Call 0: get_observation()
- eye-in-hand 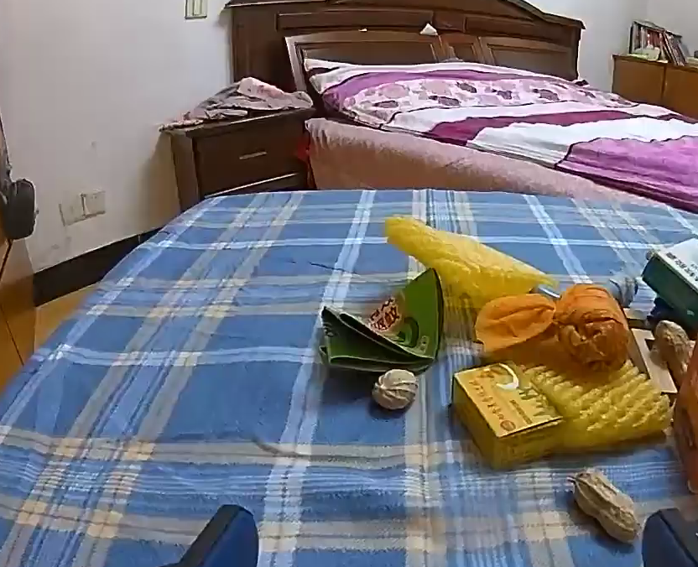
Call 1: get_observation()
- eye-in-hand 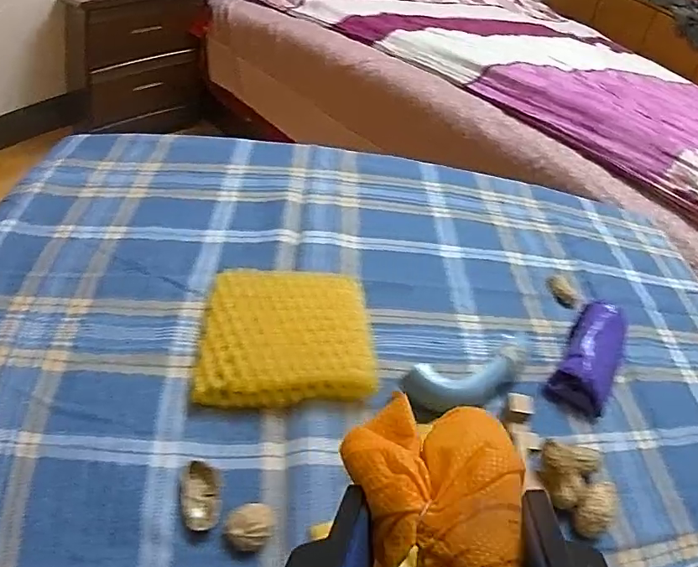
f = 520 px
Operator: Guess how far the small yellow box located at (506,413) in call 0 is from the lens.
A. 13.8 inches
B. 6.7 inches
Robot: B
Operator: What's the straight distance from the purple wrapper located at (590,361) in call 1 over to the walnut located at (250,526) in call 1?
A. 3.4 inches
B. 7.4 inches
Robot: B
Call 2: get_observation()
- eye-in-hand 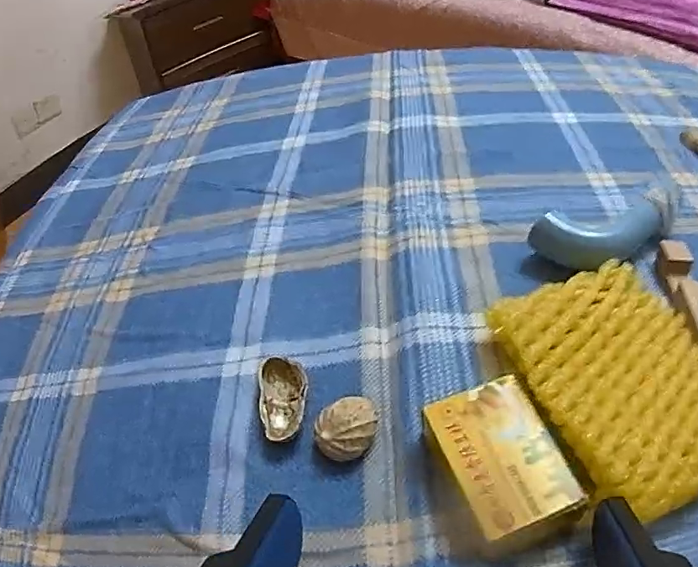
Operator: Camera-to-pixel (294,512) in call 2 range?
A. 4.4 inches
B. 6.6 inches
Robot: A
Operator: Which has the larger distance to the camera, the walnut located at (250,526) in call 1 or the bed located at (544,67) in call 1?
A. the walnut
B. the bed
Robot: B
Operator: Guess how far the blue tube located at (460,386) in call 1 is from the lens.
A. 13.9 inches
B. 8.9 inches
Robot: B
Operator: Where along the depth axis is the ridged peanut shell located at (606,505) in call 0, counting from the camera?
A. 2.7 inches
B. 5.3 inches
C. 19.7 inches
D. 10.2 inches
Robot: B
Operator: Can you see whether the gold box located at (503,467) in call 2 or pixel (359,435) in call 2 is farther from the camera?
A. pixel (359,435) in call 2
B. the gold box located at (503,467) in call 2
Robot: A
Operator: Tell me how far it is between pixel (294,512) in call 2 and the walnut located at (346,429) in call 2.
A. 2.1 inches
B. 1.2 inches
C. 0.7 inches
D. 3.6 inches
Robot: B
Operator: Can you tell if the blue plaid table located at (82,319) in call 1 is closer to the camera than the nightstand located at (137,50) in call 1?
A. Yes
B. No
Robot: A
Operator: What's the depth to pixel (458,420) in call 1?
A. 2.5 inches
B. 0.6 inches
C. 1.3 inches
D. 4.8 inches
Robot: D
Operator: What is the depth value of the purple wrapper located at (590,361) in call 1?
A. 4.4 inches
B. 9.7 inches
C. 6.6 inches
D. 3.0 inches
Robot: B
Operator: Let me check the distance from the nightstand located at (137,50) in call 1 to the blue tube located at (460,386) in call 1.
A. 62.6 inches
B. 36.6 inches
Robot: A
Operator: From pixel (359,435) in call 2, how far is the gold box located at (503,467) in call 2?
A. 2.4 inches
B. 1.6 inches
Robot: B
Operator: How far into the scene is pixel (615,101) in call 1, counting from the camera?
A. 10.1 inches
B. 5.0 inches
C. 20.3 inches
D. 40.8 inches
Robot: D
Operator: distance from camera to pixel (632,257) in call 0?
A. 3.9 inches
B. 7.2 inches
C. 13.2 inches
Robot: C
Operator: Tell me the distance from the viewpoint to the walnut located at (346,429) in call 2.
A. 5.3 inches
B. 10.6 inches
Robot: A
